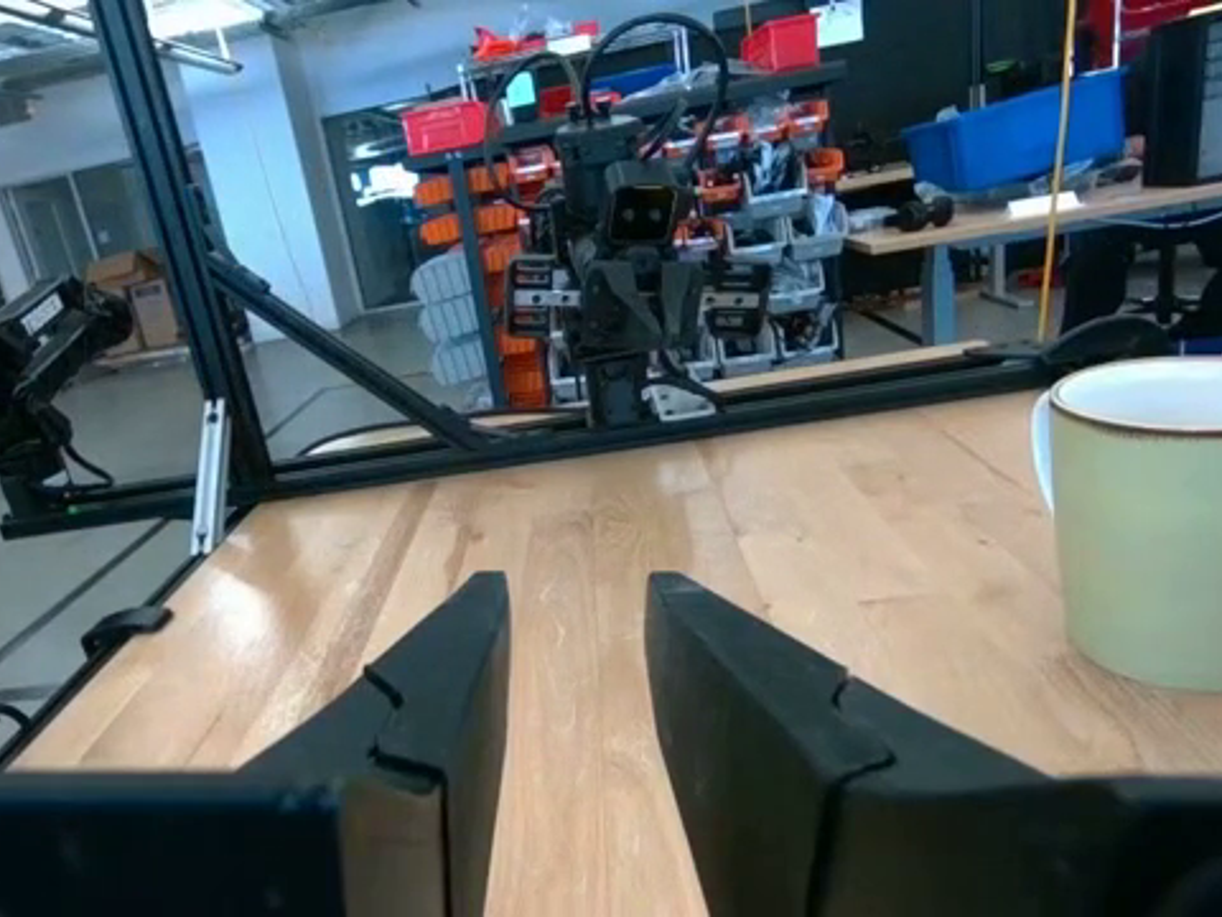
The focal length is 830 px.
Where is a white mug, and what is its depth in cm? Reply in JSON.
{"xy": [1192, 510], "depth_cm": 30.3}
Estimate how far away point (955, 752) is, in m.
0.061
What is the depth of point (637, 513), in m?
0.600
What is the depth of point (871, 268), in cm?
238.3
